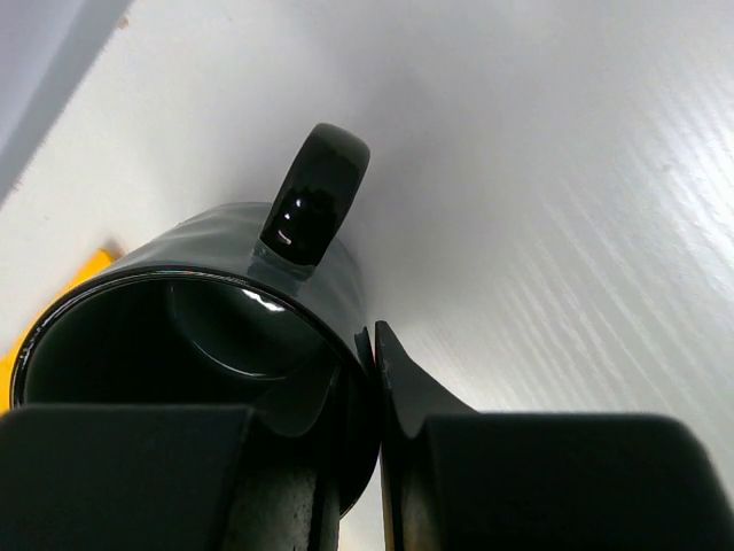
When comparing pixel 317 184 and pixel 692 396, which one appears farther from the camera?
pixel 692 396

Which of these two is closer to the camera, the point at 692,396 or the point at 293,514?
the point at 293,514

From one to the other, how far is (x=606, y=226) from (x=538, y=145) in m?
0.04

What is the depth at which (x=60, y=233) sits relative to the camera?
10.04 inches

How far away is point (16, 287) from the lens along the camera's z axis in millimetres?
287

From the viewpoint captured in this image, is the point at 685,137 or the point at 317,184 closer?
the point at 317,184

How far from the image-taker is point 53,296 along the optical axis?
27.2 centimetres

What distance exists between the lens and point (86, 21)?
0.21 metres

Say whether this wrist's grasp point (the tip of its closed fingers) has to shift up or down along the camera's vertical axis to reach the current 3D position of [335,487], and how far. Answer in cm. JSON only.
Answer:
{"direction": "down", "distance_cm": 2.7}

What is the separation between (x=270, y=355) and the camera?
0.16 metres

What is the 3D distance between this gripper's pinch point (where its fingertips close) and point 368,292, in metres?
0.04

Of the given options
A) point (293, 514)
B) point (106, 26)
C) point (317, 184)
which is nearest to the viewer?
point (293, 514)

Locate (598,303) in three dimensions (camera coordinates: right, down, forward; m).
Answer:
(0.079, 0.010, 0.154)

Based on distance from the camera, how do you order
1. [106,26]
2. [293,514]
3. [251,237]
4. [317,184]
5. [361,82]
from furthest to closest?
[106,26] → [361,82] → [251,237] → [317,184] → [293,514]

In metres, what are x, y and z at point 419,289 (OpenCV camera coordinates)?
(0.020, 0.006, 0.179)

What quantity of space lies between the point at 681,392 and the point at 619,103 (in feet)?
0.32

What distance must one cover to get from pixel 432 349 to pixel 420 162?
0.243ft

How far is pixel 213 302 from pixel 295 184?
0.08 metres

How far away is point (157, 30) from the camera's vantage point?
0.19 metres

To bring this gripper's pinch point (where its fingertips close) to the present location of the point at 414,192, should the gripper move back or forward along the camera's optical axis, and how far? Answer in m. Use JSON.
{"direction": "forward", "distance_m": 0.020}

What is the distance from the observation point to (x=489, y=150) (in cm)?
15.6

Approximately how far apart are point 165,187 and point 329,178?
0.15m

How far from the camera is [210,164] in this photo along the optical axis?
0.662ft

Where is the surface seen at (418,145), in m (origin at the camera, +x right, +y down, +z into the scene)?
(0.018, -0.048, 0.164)

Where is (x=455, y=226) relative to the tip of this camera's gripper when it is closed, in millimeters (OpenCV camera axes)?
(35, -36, 17)

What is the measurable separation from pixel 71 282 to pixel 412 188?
8.20 inches

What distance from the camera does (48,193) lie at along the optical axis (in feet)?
0.82
